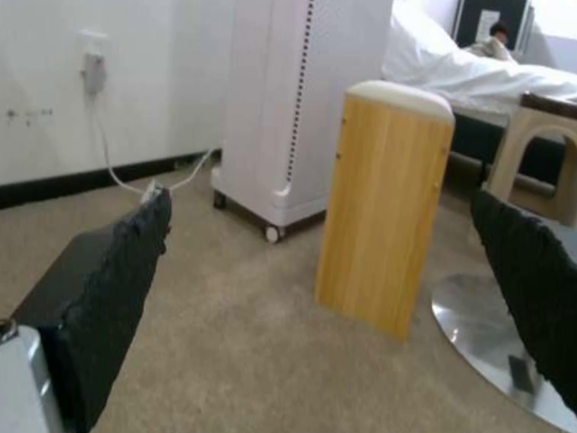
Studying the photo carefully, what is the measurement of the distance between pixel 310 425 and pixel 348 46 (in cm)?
86.5

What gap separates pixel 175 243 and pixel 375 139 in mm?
594

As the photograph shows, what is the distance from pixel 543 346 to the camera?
0.096 metres

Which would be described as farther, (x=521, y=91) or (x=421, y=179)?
(x=521, y=91)

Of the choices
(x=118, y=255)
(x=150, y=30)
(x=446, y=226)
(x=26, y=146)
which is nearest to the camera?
(x=118, y=255)

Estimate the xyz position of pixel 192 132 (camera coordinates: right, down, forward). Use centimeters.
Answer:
(-39.9, -26.2, 153.2)

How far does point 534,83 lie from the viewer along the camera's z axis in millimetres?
1673

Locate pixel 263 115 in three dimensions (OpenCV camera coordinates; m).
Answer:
(-0.075, -0.227, 1.095)

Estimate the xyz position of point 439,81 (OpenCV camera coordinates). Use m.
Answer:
(0.789, -0.530, 1.904)

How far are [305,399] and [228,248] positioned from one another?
48.4cm

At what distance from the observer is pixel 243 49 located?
1.106m

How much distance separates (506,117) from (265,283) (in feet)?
4.752

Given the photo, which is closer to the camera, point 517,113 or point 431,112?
point 431,112

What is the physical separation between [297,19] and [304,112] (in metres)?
0.191

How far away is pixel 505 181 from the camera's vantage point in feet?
4.463

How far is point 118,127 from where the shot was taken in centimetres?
125.4

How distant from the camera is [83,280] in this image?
0.072 metres

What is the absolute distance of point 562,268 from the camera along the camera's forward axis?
0.088 meters

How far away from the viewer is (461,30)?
4.476 m

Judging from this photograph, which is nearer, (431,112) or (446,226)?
(431,112)

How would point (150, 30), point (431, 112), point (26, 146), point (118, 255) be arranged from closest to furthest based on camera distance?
1. point (118, 255)
2. point (431, 112)
3. point (26, 146)
4. point (150, 30)

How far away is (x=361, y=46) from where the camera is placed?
1.213 m

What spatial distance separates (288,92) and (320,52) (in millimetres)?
128
